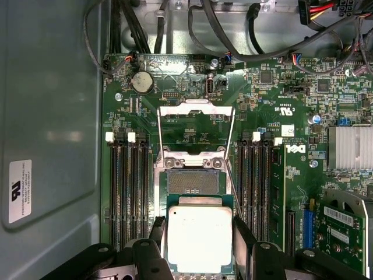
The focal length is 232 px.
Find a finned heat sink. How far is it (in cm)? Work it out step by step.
Pixel: (349, 146)
Edges: (350, 126), (350, 169)
Apparent size = 169 - 126 = 43 px
Physical size: about 4.1 cm
Depth = focal length * physical size / apparent size = 232 * 4.1 / 43 = 22.1 cm
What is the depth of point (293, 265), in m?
0.10
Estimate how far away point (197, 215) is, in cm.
14.6
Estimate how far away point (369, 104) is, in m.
0.23
